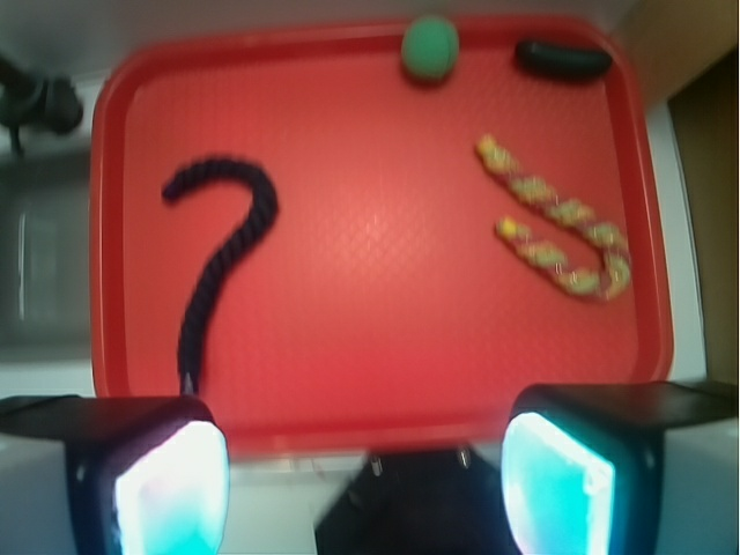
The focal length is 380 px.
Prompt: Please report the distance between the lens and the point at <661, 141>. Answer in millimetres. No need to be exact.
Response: 283 mm.

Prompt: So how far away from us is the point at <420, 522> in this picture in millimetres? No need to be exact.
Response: 245 mm.

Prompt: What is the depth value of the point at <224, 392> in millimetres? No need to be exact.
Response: 273 mm.

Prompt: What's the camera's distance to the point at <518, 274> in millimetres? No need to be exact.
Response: 274 mm.

